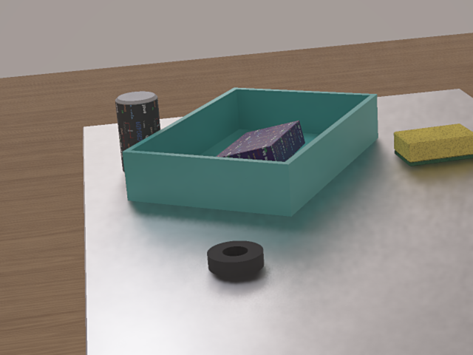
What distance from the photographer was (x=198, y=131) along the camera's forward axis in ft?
5.84

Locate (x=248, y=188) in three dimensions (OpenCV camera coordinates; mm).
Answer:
(17, 16, 1516)

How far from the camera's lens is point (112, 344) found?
1.17 meters

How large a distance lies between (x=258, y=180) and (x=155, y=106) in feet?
0.88

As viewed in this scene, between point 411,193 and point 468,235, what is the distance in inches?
6.98

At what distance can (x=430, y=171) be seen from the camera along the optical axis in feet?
5.38

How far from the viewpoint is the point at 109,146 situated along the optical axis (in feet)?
6.18

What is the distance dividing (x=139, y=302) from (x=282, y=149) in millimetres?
416

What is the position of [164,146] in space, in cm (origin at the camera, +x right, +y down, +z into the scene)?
(-11.0, -4.8, 168.1)

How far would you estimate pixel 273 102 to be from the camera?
6.154 feet

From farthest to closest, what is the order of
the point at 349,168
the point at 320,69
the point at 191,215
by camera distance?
the point at 320,69 → the point at 349,168 → the point at 191,215

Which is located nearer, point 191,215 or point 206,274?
point 206,274

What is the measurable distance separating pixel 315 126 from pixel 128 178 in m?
0.40

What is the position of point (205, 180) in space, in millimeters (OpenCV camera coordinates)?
(-43, 5, 1541)

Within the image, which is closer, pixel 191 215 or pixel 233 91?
pixel 191 215

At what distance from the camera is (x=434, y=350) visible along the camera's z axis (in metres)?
1.11

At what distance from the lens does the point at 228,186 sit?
152.8cm

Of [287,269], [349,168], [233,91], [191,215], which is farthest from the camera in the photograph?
[233,91]

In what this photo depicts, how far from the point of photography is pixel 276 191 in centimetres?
149.8

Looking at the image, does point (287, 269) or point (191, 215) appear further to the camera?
point (191, 215)

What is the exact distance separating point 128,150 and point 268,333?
0.50m

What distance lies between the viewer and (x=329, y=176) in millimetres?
1627

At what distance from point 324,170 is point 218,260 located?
1.117ft
